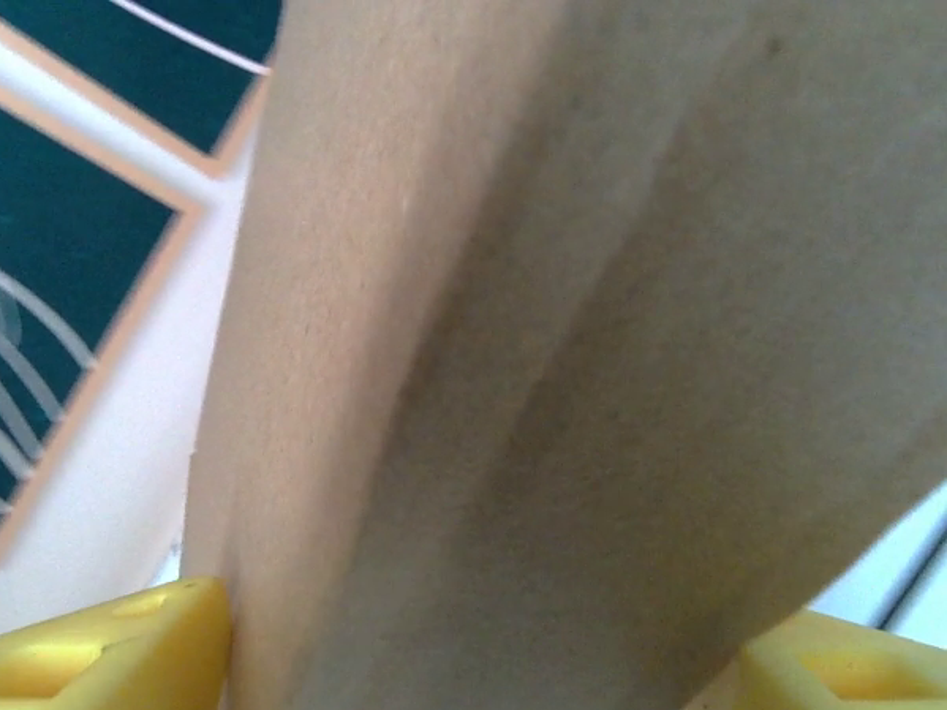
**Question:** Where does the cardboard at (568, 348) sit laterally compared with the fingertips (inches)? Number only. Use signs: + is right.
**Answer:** +0.4

